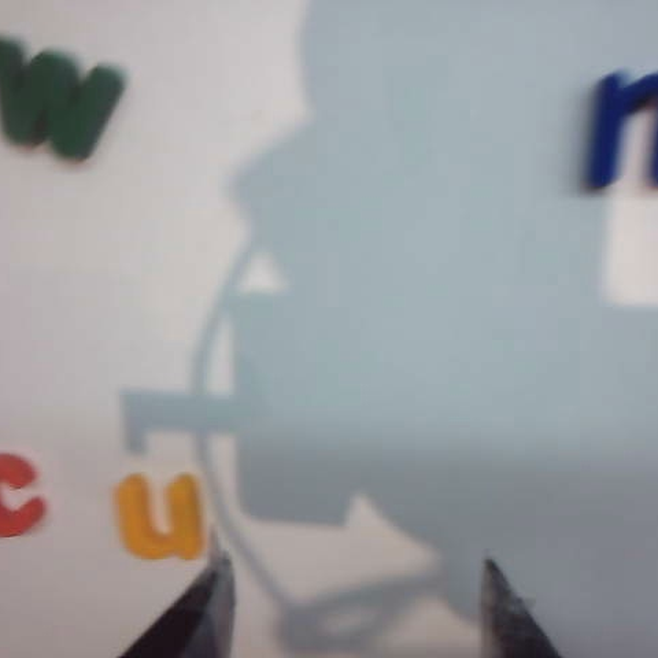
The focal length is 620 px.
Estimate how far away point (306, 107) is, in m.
0.146
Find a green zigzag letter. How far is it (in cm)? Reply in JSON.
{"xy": [43, 102], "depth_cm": 14.9}
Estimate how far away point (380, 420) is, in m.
0.162
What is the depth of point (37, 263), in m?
0.163
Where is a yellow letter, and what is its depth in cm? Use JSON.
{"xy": [183, 542], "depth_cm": 17.6}
